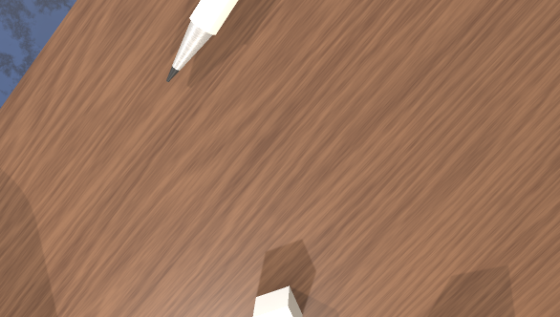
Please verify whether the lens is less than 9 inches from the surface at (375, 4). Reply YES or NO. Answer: NO
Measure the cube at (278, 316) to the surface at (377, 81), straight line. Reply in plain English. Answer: 6.1 inches or so.
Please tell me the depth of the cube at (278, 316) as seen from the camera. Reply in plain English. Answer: Approximately 16.2 inches.
